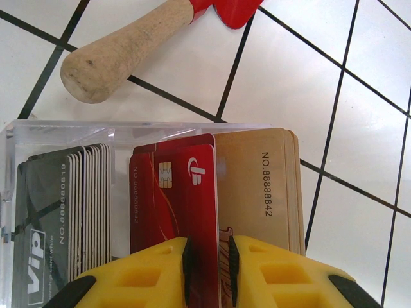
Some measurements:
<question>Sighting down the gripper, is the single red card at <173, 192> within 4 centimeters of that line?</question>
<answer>yes</answer>
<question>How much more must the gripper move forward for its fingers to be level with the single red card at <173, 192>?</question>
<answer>The single red card at <173, 192>: 0.5 inches.</answer>
